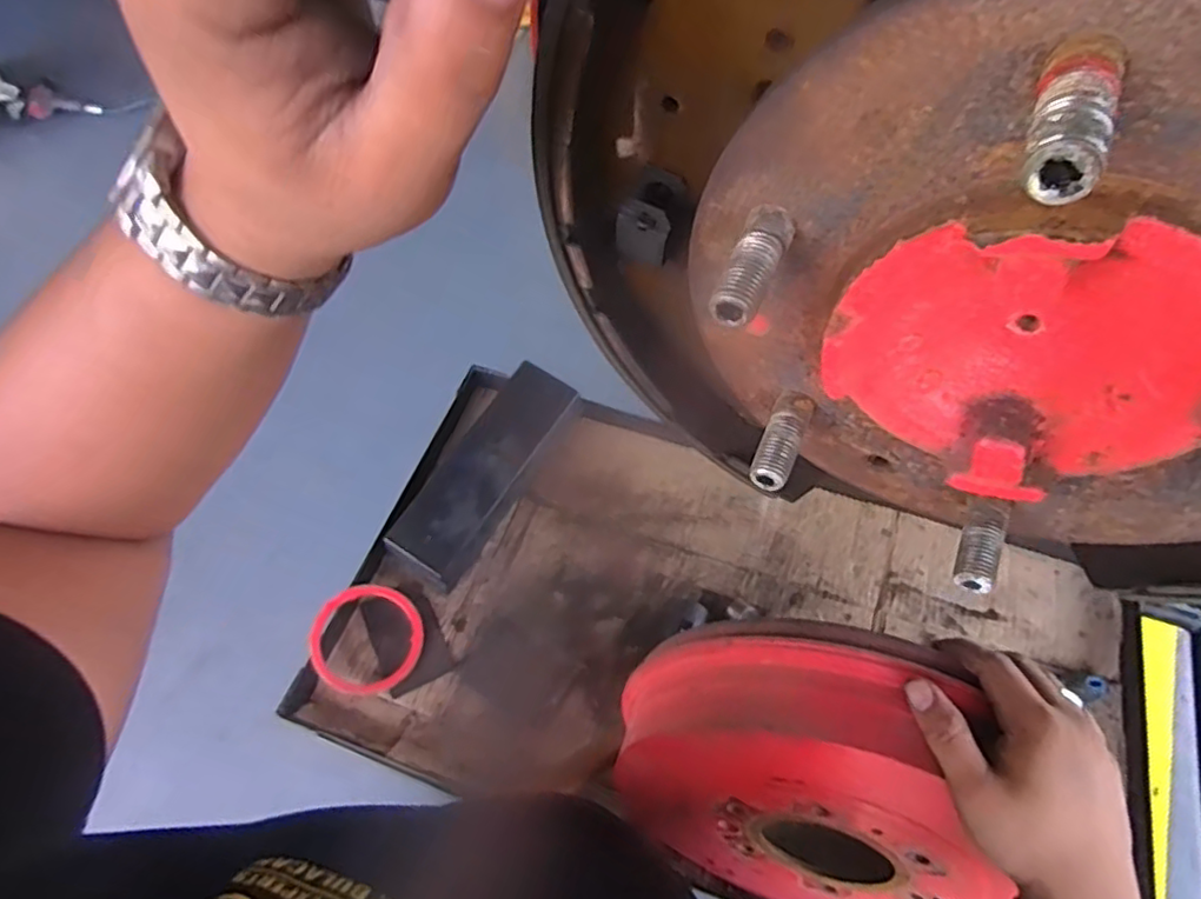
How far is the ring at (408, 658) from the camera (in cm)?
72.9
